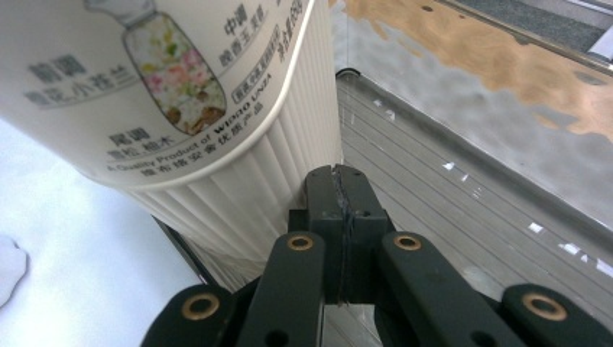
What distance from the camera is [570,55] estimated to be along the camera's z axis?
0.120 m

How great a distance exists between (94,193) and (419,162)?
20.9cm

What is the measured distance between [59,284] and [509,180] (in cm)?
26.2

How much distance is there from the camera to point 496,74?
147mm

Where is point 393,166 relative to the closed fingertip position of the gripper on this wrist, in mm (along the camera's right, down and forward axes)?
(44, -10, 76)

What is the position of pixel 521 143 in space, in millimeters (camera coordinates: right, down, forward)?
(113, -15, 164)

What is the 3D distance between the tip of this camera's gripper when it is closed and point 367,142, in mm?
95

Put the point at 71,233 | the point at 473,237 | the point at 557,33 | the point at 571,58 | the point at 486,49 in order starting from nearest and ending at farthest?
the point at 571,58 → the point at 486,49 → the point at 473,237 → the point at 71,233 → the point at 557,33

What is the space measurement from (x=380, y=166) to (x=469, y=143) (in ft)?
0.181

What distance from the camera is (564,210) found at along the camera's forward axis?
0.164 m

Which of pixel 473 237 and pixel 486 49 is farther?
pixel 473 237

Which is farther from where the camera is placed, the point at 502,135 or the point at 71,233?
the point at 71,233

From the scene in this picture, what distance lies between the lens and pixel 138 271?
0.176m

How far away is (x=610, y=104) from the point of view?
120mm

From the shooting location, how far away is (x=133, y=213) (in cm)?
19.5

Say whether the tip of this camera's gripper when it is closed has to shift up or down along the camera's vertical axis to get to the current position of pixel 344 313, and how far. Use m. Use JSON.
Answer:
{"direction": "down", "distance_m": 0.061}

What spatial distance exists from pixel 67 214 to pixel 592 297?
0.292m

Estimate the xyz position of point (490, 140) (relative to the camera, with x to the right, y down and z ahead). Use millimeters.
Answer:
(105, -18, 177)

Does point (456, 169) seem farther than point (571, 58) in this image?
Yes

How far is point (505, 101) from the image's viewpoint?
0.504 feet

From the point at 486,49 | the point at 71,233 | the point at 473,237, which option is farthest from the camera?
the point at 71,233

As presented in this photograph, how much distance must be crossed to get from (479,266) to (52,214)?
25.4cm

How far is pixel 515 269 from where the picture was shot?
154 mm

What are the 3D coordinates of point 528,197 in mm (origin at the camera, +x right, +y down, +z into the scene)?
(121, 13, 170)

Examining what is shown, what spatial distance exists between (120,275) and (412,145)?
0.187m

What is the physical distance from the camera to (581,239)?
0.513 ft

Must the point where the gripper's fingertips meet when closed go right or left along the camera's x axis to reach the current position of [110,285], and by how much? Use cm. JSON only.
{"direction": "left", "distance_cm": 11.8}
